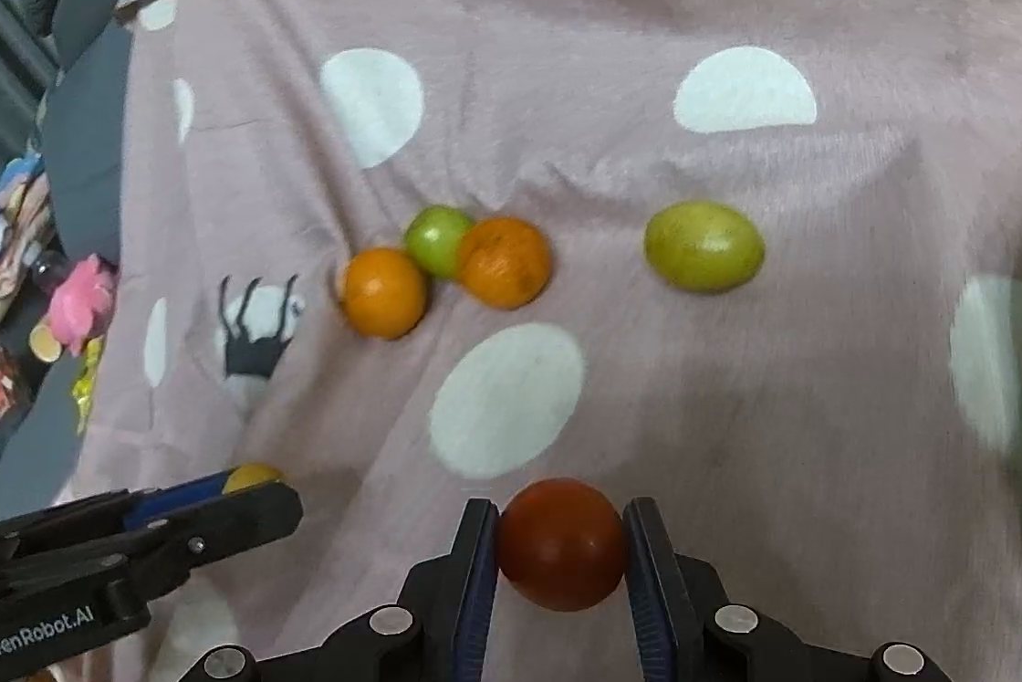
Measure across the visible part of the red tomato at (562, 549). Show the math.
Physical size ≈ 2.8 cm
Opposite edges: (562, 478), (562, 612)
Apparent size = 612 - 478 = 134 px
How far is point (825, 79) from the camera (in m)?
0.22
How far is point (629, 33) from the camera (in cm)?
24.6
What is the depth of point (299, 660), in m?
0.07
